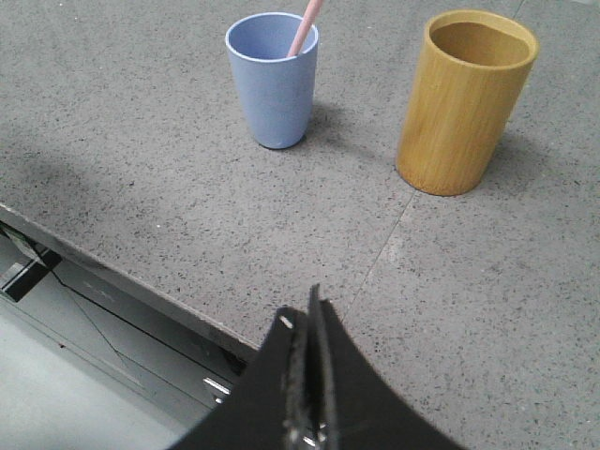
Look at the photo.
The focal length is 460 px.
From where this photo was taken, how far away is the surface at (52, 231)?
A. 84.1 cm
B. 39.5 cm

B

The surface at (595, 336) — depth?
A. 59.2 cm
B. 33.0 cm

B

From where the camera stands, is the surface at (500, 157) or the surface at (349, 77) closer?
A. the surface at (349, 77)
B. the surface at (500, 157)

B

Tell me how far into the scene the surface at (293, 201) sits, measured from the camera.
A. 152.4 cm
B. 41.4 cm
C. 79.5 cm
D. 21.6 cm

B

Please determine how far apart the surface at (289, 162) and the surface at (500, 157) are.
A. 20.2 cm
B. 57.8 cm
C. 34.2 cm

A

